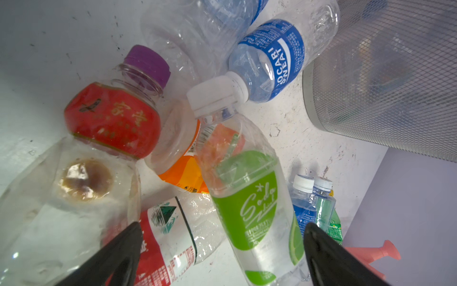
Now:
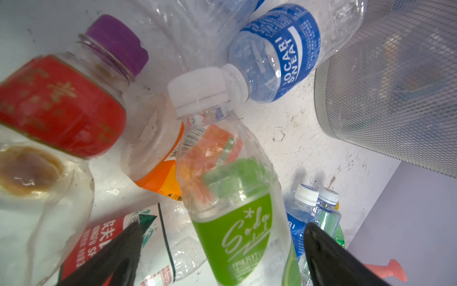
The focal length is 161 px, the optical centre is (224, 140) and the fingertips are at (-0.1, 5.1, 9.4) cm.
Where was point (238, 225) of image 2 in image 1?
[251, 197]
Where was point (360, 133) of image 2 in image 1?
[345, 124]
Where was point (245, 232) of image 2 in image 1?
[257, 203]
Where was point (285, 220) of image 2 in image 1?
[287, 194]
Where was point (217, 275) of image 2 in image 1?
[235, 243]
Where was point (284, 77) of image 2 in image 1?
[277, 79]
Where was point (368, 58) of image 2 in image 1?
[346, 59]
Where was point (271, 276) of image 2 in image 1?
[280, 239]
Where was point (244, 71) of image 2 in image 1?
[243, 76]
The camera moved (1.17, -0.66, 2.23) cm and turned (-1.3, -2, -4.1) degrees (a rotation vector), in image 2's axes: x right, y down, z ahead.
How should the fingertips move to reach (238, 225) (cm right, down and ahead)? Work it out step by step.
Match in image 1: (251, 197)
Lens distortion: small
Corrected for the turn = (251, 197) rotated by (1.3, 2, 4.1) degrees = (253, 195)
Shift in y = 195 - 225 = -30 px
Pixels from centre = 195 - 140 = 55 px
Depth = (focal length * move down - pixels from centre * move ahead) / shift = (161 * (-0.66) - 55 * 2.23) / (-30) = (-106.26 - 122.65) / (-30) = -228.91 / (-30) = 7.6 cm
Right of the camera: about 0.6 cm
Down from the camera: about 3.8 cm
Offset = (right, down, depth) - fingertips = (0.6, 3.8, 7.6) - (-0.1, 5.1, 9.4) = (0.7, -1.3, -1.8) cm
Between the fingers? no
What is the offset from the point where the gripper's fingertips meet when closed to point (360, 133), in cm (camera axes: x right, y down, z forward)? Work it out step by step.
Match in image 1: (345, 124)
Lens distortion: small
Corrected for the turn = (345, 124) rotated by (1.3, 2, 4.1) degrees = (355, 129)
Shift in x = 355 - 360 = -5 px, too small to triangulate
Estimated depth: about 22.0 cm
Right of the camera = (x - centre x) * depth / focal length = (360 - 224) * 22.0 / 161 = 18.6 cm
Down from the camera = (y - centre y) * depth / focal length = (133 - 140) * 22.0 / 161 = -1.0 cm
Offset = (right, down, depth) - fingertips = (18.6, -1.0, 22.0) - (-0.1, 5.1, 9.4) = (18.7, -6.1, 12.6) cm
Between the fingers? no
